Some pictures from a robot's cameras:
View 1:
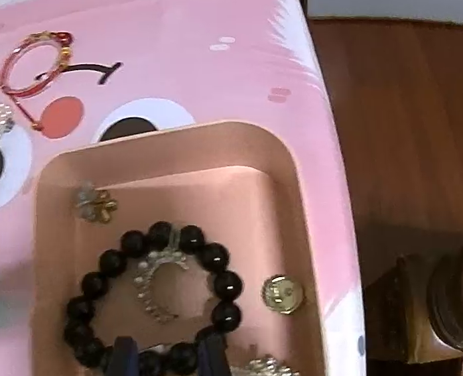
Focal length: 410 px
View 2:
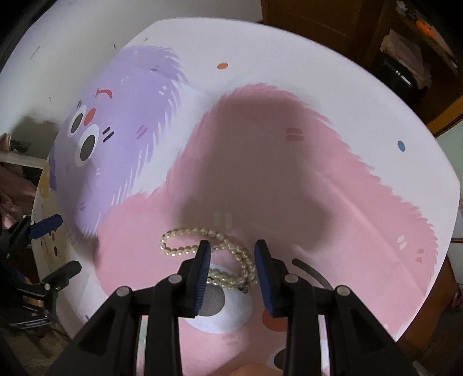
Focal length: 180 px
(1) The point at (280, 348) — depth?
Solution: The distance between the lens and the point at (280, 348) is 11.3 centimeters.
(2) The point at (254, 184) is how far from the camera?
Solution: The z-distance from the camera to the point at (254, 184) is 13.6 centimeters.
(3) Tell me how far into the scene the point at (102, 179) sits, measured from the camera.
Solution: Looking through the camera, the point at (102, 179) is about 16.9 centimeters away.
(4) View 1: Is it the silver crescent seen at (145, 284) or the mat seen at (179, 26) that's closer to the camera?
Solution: Of the silver crescent seen at (145, 284) and the mat seen at (179, 26), the camera is closer to the silver crescent.
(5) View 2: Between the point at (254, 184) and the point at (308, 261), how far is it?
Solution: A straight line from the point at (308, 261) to the point at (254, 184) would be 7.4 centimeters long.
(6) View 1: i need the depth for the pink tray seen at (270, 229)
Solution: The photo places the pink tray seen at (270, 229) at a depth of 21.3 centimeters.
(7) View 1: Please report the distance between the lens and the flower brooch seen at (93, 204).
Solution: The distance between the lens and the flower brooch seen at (93, 204) is 21.8 centimeters.
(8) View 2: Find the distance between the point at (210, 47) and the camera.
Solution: The point at (210, 47) appears at a camera distance of 16.7 centimeters.
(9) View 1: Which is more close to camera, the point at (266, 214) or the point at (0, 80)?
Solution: Comparing the point at (266, 214) with the point at (0, 80), the nearer to the camera is the point at (266, 214).
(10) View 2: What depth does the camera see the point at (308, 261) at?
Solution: The distance between the camera and the point at (308, 261) comes out to 12.1 centimeters.
